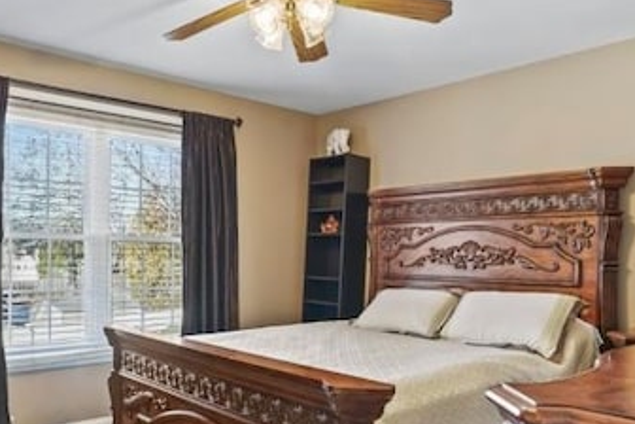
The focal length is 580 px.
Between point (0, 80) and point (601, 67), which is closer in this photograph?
point (0, 80)

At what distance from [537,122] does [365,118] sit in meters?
1.38

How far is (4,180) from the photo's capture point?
131 inches

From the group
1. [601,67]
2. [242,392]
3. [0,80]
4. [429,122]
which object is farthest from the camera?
[429,122]

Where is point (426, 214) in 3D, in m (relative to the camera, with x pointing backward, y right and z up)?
(-4.37, 0.75, -0.04)

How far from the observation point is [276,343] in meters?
3.03

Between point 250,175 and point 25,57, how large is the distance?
193 centimetres

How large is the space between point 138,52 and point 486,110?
7.82 feet

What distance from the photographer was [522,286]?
388cm

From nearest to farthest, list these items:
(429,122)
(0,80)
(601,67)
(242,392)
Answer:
(242,392), (0,80), (601,67), (429,122)

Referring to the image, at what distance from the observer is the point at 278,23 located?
2.35 meters

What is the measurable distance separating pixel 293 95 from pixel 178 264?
5.31ft

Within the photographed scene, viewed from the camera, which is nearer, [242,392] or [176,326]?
[242,392]

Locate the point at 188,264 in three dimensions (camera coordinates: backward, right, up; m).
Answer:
(-4.11, -0.96, -0.38)

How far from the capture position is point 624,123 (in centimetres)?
374

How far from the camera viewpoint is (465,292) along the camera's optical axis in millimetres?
4062

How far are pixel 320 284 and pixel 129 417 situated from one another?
239 centimetres

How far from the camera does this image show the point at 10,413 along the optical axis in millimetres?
3212

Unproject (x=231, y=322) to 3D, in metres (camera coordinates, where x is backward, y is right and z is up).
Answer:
(-4.34, -0.67, -0.86)

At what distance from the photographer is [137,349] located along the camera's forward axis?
9.36ft

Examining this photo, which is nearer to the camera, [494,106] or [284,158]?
[494,106]

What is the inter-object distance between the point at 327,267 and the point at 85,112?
7.79 feet

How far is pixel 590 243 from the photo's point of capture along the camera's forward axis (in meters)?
3.65
